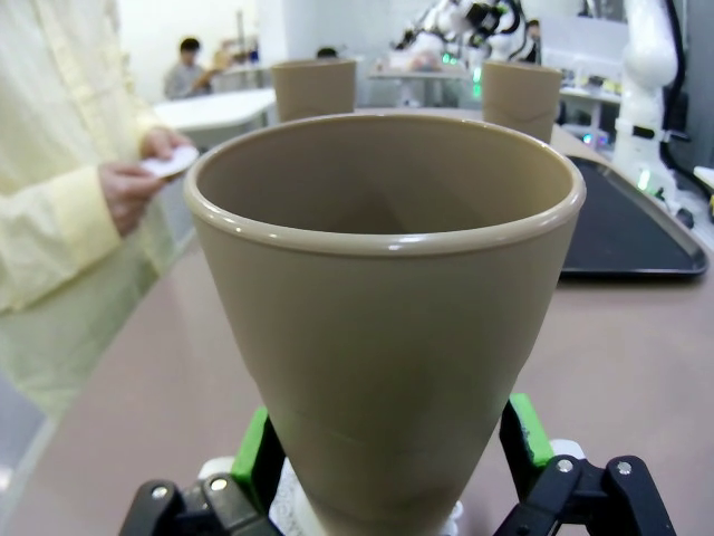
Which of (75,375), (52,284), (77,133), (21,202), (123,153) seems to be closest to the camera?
(21,202)

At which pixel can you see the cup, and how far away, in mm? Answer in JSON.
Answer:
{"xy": [384, 279], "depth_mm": 53}

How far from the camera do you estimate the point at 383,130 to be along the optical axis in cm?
11.1

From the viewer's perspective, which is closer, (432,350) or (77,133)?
(432,350)

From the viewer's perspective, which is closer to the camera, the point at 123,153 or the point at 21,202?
the point at 21,202

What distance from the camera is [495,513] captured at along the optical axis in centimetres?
15.9

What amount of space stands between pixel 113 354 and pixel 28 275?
0.193 m

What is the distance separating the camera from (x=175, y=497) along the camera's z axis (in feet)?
0.259

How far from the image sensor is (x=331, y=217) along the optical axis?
4.69 inches

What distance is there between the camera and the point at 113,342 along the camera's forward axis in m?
0.262

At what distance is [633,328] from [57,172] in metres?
0.580

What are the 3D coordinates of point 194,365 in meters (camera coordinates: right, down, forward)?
(-0.106, 0.060, 0.246)

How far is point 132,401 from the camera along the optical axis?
8.55 inches

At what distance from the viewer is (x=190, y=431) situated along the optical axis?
0.202 m

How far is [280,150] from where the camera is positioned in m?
0.103

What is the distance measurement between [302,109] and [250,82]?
3547 millimetres

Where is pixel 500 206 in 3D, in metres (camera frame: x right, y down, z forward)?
(0.039, -0.018, 0.104)

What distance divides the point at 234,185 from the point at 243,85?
3854mm
